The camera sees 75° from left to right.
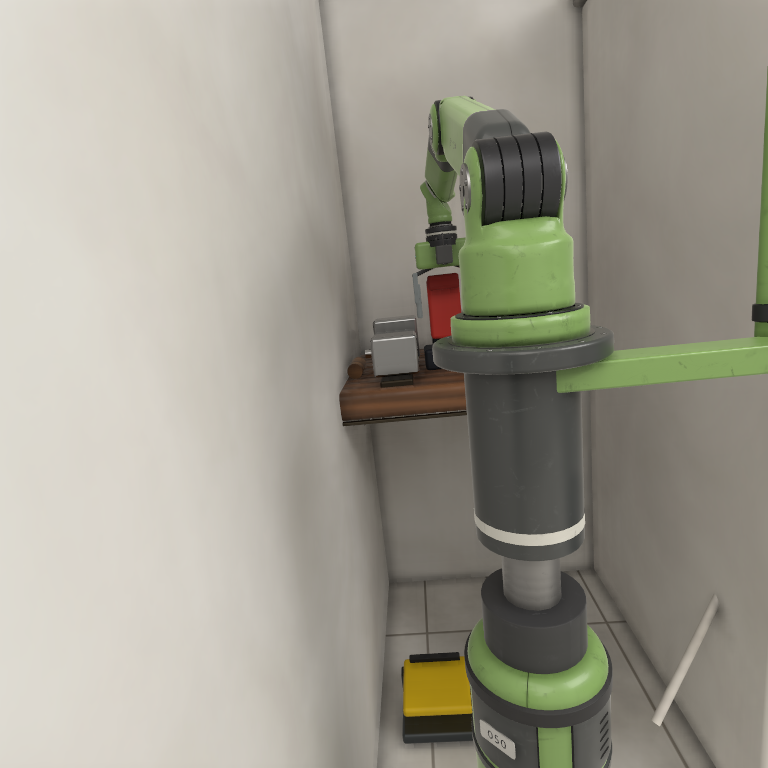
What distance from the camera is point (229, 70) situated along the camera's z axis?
0.535m

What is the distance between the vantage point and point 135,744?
27.0 centimetres

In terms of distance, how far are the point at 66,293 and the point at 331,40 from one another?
138.9cm

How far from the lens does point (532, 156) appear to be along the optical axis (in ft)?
1.380

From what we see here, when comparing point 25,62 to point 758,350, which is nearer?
point 25,62

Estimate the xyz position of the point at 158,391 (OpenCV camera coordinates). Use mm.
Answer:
(-147, 5, 328)

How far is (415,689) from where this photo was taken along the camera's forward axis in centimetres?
112.3

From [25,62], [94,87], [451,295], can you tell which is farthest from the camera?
[451,295]

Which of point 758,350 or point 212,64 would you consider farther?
point 212,64

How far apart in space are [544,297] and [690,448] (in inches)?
28.32

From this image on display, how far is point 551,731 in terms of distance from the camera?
50.3cm

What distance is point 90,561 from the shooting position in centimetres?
24.8

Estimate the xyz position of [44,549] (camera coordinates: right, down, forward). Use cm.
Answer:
(-14.9, 7.2, 22.0)

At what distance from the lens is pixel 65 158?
25.9 cm

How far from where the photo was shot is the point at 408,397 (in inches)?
40.43

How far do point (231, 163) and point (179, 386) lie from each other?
27.5 cm

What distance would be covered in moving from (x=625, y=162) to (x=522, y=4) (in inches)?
21.47

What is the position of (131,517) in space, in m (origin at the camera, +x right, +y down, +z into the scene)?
(-0.143, 0.076, 0.286)

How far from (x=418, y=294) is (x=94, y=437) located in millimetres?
835

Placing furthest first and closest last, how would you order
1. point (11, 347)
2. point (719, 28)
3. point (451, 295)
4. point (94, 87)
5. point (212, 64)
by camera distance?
1. point (451, 295)
2. point (719, 28)
3. point (212, 64)
4. point (94, 87)
5. point (11, 347)

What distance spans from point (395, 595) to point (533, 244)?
1.441 m

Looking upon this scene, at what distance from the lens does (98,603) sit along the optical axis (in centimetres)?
25.1

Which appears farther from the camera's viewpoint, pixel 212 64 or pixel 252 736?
pixel 212 64
